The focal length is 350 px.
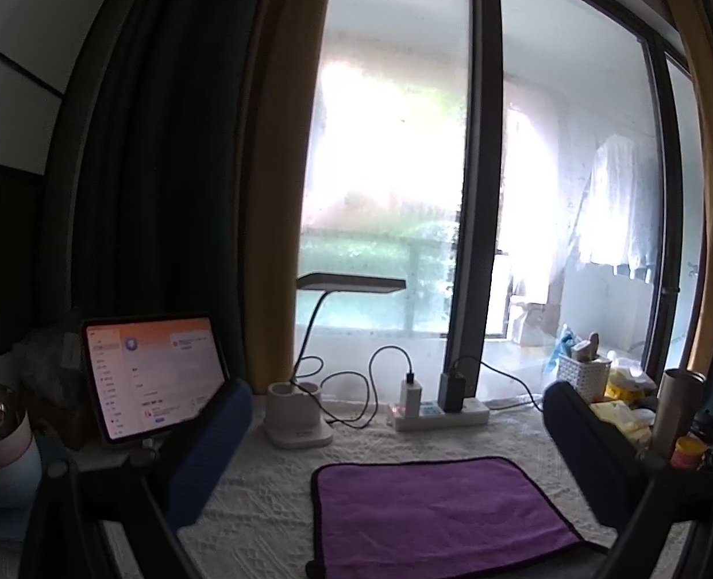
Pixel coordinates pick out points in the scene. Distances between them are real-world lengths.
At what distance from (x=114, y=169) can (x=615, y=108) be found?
1.378 metres

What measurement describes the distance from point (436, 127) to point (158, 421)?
0.812m

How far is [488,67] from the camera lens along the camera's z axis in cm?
70.9

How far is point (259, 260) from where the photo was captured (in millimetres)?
582

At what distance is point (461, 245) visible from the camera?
2.600ft

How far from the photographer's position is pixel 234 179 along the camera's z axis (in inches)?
21.06

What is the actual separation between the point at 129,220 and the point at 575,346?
0.906 metres

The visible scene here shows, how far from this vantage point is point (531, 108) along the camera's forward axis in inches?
29.89

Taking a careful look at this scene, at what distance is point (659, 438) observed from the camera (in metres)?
0.391

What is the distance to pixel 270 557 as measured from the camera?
26.8 centimetres

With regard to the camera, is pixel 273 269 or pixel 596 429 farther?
pixel 273 269

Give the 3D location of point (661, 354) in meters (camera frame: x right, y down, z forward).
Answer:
(1.094, 0.244, 0.907)

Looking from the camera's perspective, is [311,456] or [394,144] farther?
[394,144]

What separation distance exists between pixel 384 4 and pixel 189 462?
982mm

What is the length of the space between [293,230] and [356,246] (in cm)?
20.5

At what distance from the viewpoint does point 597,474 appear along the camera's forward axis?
65mm

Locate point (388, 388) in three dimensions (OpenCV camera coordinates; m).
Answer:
(0.072, 0.233, 0.811)

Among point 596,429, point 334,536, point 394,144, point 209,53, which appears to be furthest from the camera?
point 394,144

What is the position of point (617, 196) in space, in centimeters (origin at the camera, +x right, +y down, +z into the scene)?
(81.6, -29.8, 85.9)

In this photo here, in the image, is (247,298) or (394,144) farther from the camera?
(394,144)

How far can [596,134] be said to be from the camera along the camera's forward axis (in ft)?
2.664

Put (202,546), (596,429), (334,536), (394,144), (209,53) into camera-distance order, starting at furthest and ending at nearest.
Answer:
(394,144), (209,53), (334,536), (202,546), (596,429)

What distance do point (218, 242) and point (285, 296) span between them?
150mm
